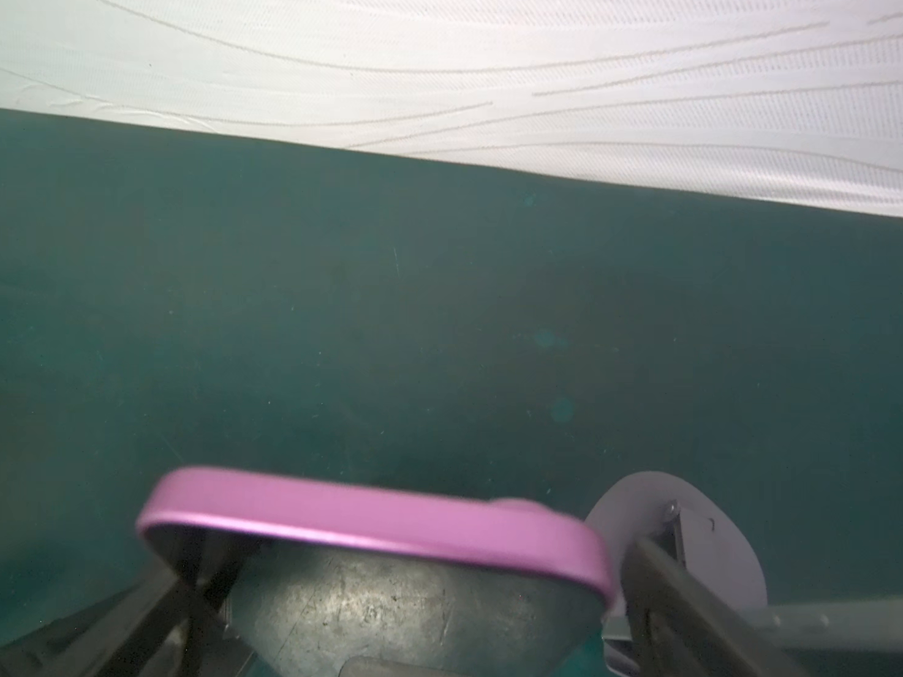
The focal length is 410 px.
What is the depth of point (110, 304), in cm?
28.5
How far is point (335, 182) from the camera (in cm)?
33.0
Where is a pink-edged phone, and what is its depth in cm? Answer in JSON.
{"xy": [370, 512], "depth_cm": 5.5}
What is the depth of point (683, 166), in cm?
31.7
